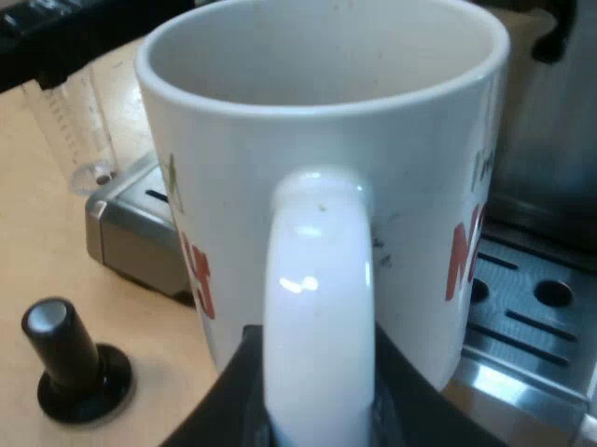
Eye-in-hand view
Next, the distance between the black knob at x=71, y=358 and the slotted metal drip tray at x=523, y=318. I need it in cm.
Answer:
22.7
Work out how far the slotted metal drip tray at x=523, y=318 is from the camera's viewpoint. I need it in cm.
Answer:
28.4
i need the depth for the handle at x=320, y=306
I need it in cm.
Answer:
8.6
How far away does the black knob at x=71, y=358 sit from the point where this was shot (cm)?
Answer:
29.0
Pick the nearer of the point at x=213, y=216 and the point at x=4, y=434.
Answer:
point at x=213, y=216
camera to the point at x=435, y=214 distance pls
I need it in cm.
Answer:
12.6
Please tell me the depth of the point at x=180, y=116 as seen from the camera. I need it in cm.
Answer:
11.1
